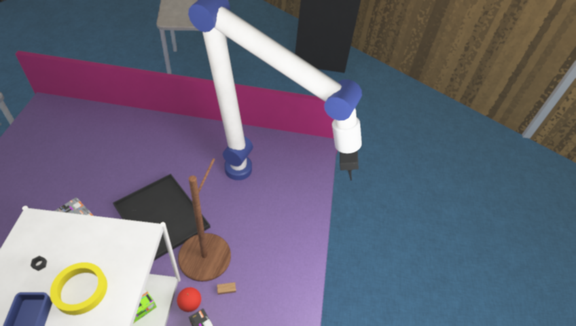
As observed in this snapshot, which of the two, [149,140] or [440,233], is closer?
[149,140]

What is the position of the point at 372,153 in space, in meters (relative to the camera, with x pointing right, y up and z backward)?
(0.535, 0.058, -2.675)

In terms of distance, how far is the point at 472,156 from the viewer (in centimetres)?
272.7

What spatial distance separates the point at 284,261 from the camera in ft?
4.145

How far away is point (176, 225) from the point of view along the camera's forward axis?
130.8 centimetres

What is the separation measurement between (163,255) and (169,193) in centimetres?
22.4

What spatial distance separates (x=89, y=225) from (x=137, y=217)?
363mm

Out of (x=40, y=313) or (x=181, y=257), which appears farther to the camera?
(x=181, y=257)

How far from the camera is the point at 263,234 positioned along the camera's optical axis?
131.6 centimetres

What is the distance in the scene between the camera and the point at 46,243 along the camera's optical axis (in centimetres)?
91.9

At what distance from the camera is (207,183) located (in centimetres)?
142.6

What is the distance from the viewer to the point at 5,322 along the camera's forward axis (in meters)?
0.780

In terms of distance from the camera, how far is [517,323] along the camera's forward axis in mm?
2037

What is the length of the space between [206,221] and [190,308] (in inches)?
11.24

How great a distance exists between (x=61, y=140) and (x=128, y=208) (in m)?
0.405

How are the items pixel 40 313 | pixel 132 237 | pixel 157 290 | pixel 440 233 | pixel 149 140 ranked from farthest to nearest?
1. pixel 440 233
2. pixel 149 140
3. pixel 157 290
4. pixel 132 237
5. pixel 40 313

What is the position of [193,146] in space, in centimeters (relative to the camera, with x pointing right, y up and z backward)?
(-34.2, 6.0, -152.6)
